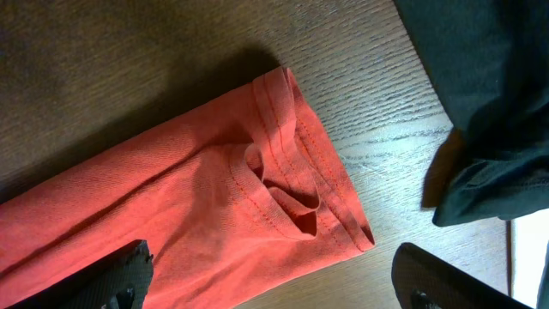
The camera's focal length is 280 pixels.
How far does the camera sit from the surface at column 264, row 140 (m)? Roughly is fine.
I'd estimate 0.13 meters.
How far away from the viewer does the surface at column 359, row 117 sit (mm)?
Looks like 155 millimeters.
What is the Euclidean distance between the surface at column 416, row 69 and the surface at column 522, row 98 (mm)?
I get 57 millimeters.
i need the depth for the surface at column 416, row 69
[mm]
Close to 145 millimeters.
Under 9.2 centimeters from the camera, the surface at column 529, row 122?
no
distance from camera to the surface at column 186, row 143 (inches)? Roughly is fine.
It's 5 inches away.
